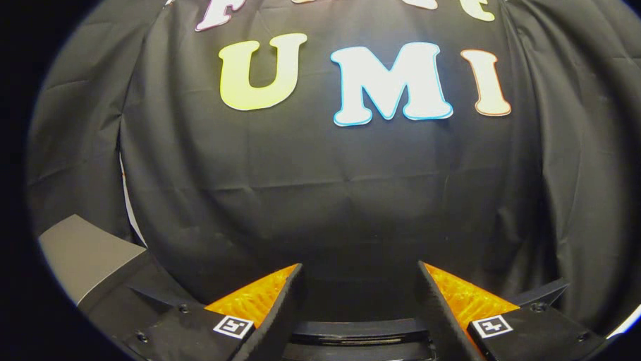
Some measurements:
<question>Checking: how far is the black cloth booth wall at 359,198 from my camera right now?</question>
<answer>672 millimeters</answer>
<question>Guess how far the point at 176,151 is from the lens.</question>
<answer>728 millimeters</answer>
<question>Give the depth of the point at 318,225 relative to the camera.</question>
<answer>701 millimeters</answer>
